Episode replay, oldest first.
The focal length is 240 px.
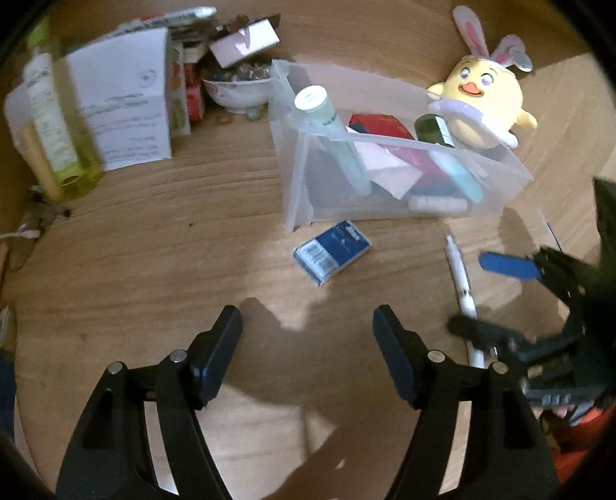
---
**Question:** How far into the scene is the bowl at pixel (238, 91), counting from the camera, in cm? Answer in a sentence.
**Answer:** It's 20.3 cm away.

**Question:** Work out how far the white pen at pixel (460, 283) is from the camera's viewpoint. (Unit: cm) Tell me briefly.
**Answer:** Roughly 15.2 cm.

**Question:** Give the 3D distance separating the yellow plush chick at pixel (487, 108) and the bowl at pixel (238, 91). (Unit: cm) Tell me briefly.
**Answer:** About 35.3 cm apart.

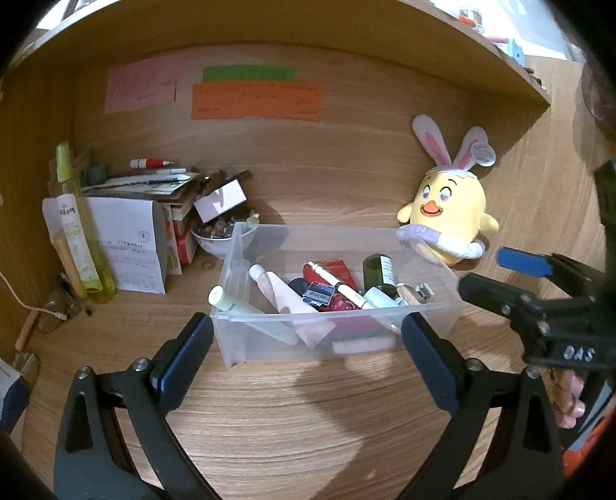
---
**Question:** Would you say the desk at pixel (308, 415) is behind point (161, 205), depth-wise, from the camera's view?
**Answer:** No

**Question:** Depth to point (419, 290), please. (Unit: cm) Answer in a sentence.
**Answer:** It's about 28.2 cm away.

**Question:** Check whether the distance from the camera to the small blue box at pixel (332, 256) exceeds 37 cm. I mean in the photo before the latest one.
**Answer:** No

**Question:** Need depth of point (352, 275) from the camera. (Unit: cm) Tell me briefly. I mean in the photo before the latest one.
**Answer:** Estimated at 15.0 cm.

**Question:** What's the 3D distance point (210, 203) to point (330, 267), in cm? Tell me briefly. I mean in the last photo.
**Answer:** Around 18.9 cm.

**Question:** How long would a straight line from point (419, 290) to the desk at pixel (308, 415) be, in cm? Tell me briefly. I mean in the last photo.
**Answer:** Looks like 20.6 cm.

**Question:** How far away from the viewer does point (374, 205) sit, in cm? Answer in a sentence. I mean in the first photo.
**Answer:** The depth is 16.1 cm.

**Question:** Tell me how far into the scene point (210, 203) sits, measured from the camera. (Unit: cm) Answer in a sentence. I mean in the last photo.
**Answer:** The camera is 31.0 cm from point (210, 203).

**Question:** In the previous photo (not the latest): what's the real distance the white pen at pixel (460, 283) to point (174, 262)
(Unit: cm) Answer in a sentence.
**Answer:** My estimate is 20.4 cm.

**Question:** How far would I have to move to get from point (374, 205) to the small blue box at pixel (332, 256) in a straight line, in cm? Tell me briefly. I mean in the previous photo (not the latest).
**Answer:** Best guess: 5.0 cm.

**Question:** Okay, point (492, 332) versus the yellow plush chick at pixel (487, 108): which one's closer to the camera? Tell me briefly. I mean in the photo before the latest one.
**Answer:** Should be point (492, 332).

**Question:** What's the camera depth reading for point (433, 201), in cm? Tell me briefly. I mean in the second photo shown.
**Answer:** Approximately 35.4 cm.

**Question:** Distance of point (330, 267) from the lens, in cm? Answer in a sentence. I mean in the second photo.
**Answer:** That's 30.8 cm.

